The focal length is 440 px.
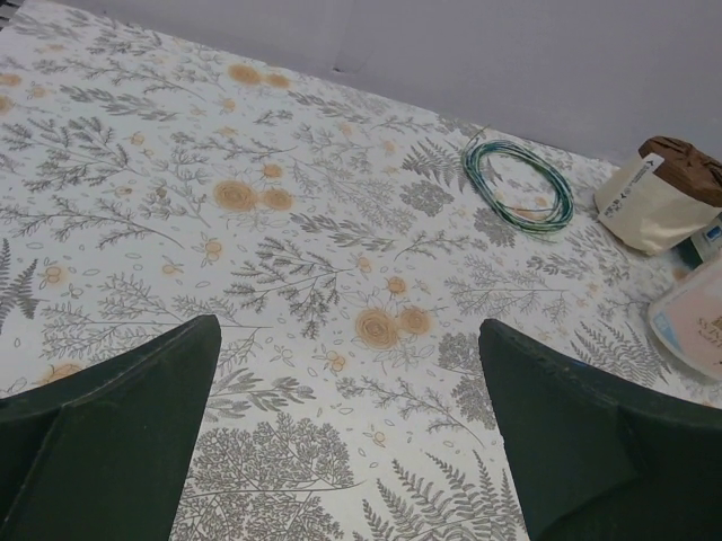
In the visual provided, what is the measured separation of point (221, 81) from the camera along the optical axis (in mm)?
512

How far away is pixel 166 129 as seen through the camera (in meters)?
0.439

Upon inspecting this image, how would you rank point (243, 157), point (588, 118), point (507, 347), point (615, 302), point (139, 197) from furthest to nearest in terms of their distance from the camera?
point (588, 118)
point (615, 302)
point (243, 157)
point (139, 197)
point (507, 347)

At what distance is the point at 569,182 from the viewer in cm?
65.6

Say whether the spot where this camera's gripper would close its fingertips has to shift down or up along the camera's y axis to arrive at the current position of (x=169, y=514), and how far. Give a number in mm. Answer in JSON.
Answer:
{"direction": "down", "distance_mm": 43}

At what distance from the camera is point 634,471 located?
68 mm

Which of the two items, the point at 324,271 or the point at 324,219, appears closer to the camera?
the point at 324,271

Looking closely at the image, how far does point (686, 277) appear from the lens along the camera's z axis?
498 millimetres

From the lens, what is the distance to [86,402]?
0.252ft

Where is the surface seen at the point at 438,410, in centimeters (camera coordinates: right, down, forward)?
(7.1, 11.2, 36.4)

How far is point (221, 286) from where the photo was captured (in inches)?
14.21

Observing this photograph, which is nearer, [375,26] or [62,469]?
[62,469]

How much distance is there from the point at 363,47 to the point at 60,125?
0.375m

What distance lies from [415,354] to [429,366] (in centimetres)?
1.6

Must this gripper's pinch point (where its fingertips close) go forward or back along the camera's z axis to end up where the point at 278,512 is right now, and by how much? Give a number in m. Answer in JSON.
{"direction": "forward", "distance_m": 0.133}

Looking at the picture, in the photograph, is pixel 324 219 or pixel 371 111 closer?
pixel 324 219

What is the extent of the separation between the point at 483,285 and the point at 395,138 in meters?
0.227

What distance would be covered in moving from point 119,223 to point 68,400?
324 millimetres

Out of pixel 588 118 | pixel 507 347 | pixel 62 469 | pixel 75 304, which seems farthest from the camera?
pixel 588 118

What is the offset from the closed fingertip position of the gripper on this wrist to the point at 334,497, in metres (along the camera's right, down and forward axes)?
(-0.011, 0.134, 0.150)

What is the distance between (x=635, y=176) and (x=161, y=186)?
1.851 feet

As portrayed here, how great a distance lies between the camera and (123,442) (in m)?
0.089

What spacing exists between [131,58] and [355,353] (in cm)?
40.8

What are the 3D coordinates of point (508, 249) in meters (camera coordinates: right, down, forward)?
(0.182, -0.029, 0.516)

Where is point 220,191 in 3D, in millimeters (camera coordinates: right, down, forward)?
(-124, -79, 418)

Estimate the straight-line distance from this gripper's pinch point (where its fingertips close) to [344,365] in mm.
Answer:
216

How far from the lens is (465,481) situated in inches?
13.27
